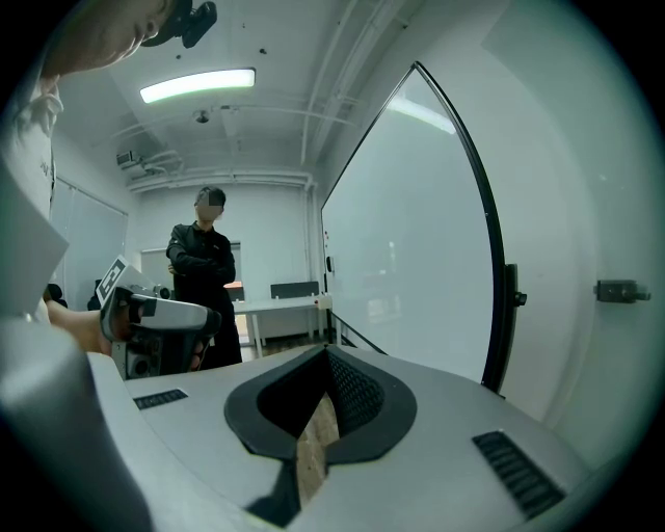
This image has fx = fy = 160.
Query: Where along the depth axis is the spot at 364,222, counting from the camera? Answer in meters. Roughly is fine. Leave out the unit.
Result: 0.66
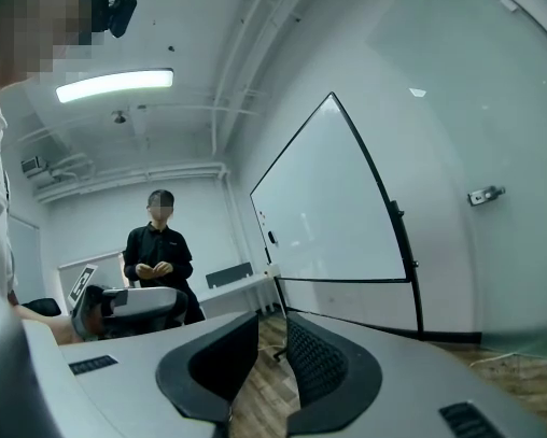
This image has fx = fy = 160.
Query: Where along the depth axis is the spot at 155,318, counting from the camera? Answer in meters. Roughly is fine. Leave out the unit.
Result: 0.13
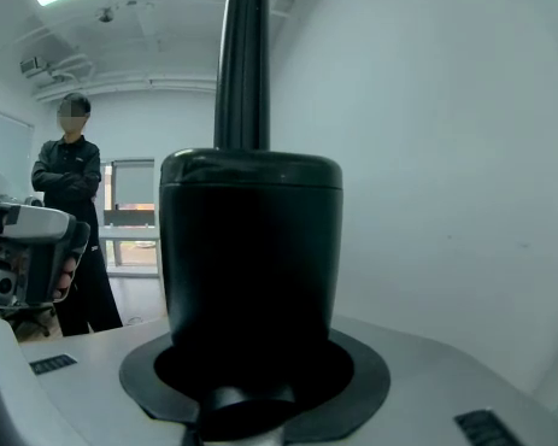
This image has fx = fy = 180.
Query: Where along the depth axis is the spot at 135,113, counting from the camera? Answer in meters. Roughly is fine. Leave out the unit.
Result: 1.97
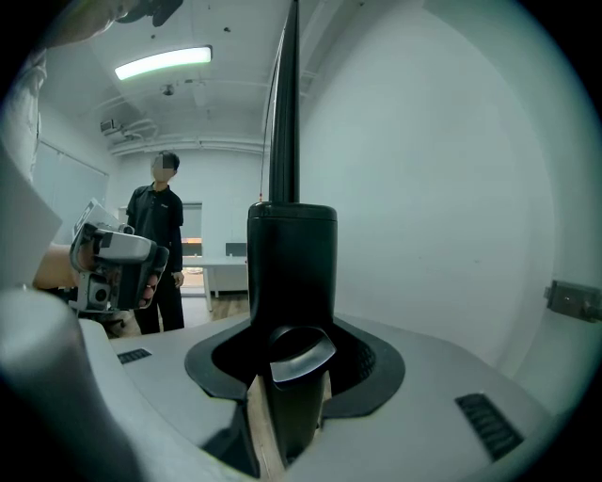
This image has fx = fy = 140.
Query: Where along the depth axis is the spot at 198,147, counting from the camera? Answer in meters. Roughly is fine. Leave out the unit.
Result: 2.02
